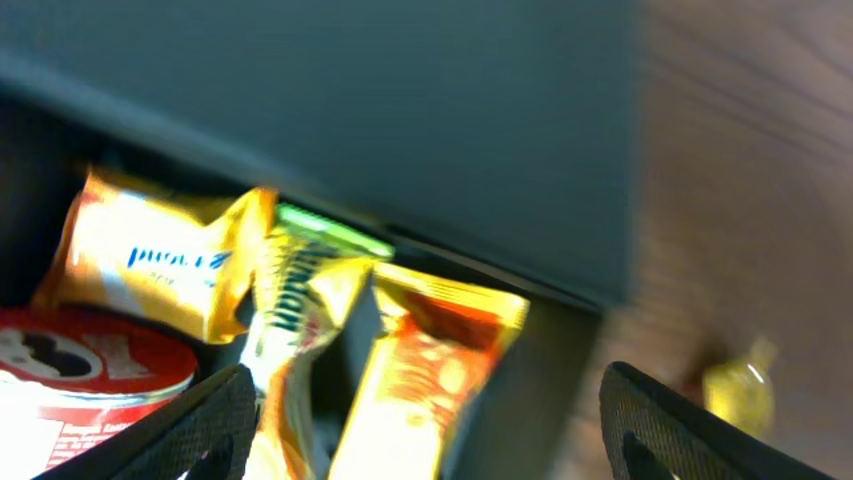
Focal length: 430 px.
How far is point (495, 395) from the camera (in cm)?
21.0
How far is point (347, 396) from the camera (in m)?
0.19
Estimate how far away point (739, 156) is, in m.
0.23
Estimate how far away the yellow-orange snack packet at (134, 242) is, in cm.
14.8
